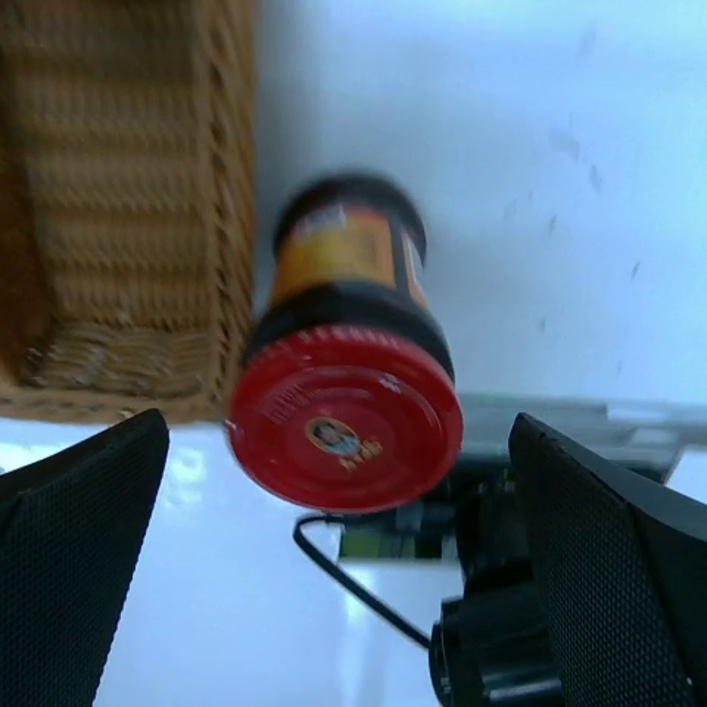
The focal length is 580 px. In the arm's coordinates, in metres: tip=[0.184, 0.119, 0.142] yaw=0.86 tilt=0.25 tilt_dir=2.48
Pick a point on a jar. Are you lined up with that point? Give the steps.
Jar: pixel (345, 413)
Going straight down, the gripper lands at: (337, 413)
Error right in the image ≈ 0.002 m
Error up in the image ≈ 0.001 m
Image right, in the arm's axes = (cos(yaw), sin(yaw)) = (cos(0.86), sin(0.86)) = (0.652, 0.758)
Image up, in the arm's axes = (-sin(yaw), cos(yaw)) = (-0.758, 0.652)
Move = error right × image right + error up × image up = 0.002 × (0.652, 0.758) + 0.001 × (-0.758, 0.652) = (0.001, 0.002) m
Target = tip + move = (0.184, 0.119) + (0.001, 0.002) = (0.185, 0.121) m
Length of the move = √(0.001² + 0.002²) = 0.002 m
Lined up (within 0.02 m)? 0.002 < 0.02, so yes
